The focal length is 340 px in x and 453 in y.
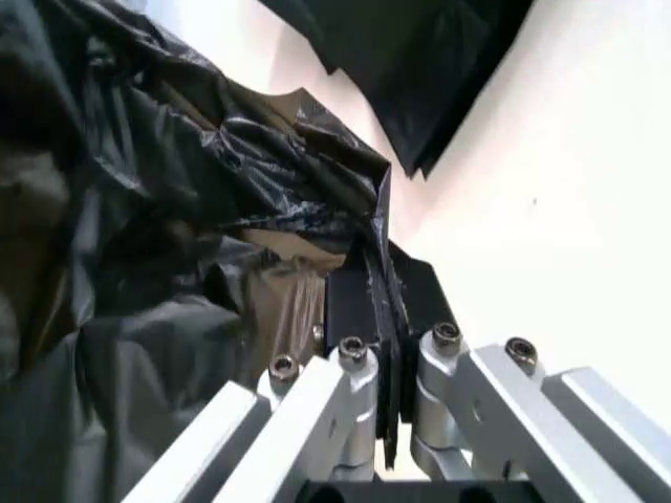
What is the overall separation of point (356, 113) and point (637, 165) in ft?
0.953

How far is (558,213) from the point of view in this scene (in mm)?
348

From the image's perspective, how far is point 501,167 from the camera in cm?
36.6

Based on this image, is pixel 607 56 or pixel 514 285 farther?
pixel 514 285

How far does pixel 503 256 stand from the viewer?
38.6cm

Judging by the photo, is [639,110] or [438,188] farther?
[438,188]

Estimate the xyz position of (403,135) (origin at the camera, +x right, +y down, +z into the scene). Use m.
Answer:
(0.075, -0.093, 0.362)

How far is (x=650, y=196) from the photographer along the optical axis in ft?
1.009

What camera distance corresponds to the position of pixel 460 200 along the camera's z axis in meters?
0.397

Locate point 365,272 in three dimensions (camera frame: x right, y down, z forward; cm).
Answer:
(1.2, 0.5, 12.1)

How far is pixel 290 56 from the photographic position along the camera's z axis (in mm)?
473

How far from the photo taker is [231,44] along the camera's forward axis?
1.710 ft

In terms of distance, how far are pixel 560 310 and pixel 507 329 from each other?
57 mm

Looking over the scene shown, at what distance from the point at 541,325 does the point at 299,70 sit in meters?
0.387

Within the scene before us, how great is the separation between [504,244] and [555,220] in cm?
5.2

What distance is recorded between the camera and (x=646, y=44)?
287 mm

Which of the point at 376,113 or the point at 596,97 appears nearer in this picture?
the point at 596,97

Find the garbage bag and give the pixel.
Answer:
(189, 241)
